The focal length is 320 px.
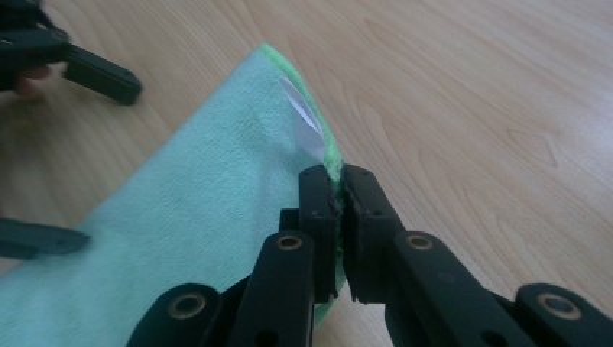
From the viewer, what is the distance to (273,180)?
15.1 centimetres

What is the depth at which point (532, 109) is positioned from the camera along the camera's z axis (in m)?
0.19

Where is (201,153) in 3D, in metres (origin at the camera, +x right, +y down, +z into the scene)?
(-0.053, -0.010, 0.161)

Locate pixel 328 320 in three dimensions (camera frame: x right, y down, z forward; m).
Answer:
(0.011, 0.068, 0.145)

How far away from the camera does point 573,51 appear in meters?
0.21

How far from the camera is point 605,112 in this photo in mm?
188

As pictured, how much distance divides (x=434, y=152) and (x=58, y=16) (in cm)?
30.3

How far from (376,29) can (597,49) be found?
0.15 m

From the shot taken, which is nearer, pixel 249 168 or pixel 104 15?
pixel 249 168

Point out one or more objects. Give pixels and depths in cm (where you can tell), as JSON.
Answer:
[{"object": "green cloth", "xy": [195, 210], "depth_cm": 15.6}, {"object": "white tag", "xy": [304, 119]}]

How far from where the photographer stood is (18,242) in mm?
135

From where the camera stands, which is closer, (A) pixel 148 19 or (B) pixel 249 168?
(B) pixel 249 168

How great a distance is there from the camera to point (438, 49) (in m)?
0.22

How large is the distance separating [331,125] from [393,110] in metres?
0.04

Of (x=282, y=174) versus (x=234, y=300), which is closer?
(x=234, y=300)

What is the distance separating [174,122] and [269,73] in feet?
0.27

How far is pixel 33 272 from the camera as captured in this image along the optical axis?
0.501ft

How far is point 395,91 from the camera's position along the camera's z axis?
0.661 feet
